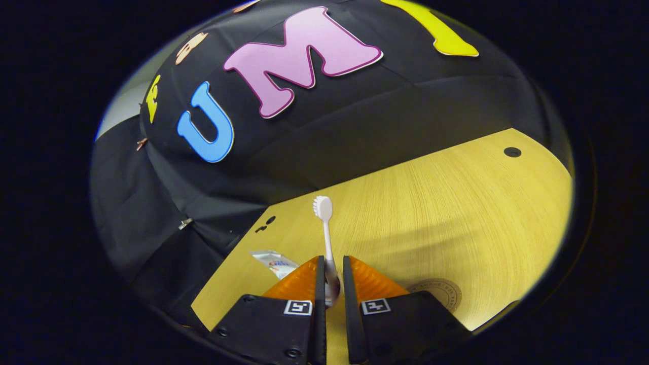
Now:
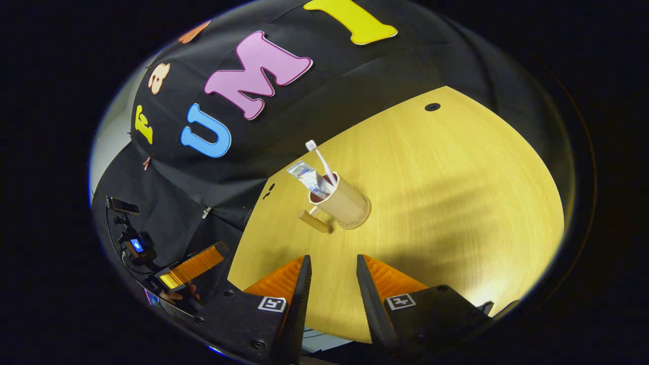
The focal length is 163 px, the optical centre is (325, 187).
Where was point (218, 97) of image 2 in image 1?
[236, 77]
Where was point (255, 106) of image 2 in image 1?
[279, 99]
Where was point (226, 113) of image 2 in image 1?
[238, 102]
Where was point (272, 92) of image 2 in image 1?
[311, 82]
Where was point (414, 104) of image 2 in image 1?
[487, 146]
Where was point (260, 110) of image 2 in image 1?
[285, 106]
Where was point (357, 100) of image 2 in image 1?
[425, 124]
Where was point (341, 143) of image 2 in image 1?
[392, 181]
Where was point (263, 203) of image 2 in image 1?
[254, 236]
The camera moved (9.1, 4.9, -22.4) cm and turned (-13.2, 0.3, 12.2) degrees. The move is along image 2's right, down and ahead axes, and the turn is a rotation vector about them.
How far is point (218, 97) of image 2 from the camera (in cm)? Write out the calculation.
Same point in image 1: (236, 77)
Lens distortion: too large to triangulate
Depth by eye ≈ 45.4 cm
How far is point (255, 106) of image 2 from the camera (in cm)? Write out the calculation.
Same point in image 1: (279, 99)
Lens distortion: too large to triangulate
Depth by eye ≈ 52.4 cm
